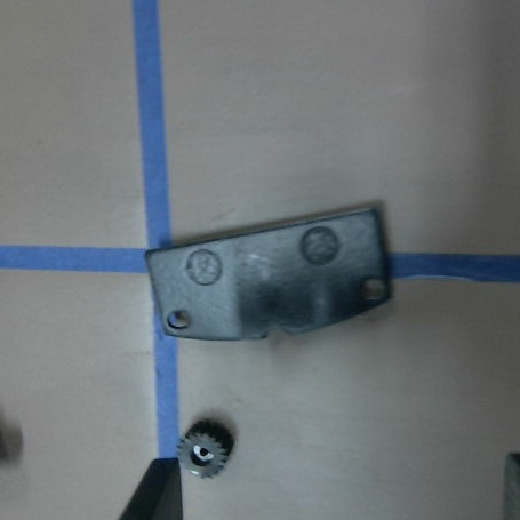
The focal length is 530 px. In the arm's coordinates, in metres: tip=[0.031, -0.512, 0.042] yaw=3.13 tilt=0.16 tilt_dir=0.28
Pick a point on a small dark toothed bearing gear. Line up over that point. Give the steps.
Small dark toothed bearing gear: pixel (205, 448)
Where the gripper would land: (349, 398)
Gap right in the image ≈ -0.060 m
Gap up in the image ≈ -0.023 m
Image right, in the arm's axes = (cos(yaw), sin(yaw)) = (cos(3.13), sin(3.13)) = (-1.000, 0.012)
Image up, in the arm's axes = (-sin(yaw), cos(yaw)) = (-0.012, -1.000)
Move = gap right × image right + gap up × image up = -0.060 × (-1.000, 0.012) + (-0.023) × (-0.012, -1.000) = (0.060, 0.022) m
New position = tip + move = (0.031, -0.512) + (0.060, 0.022) = (0.091, -0.490) m
Length of the move = √(0.060² + 0.022²) = 0.064 m
Lined up to begin with (within 0.02 m)? 0.064 ≥ 0.02, so no
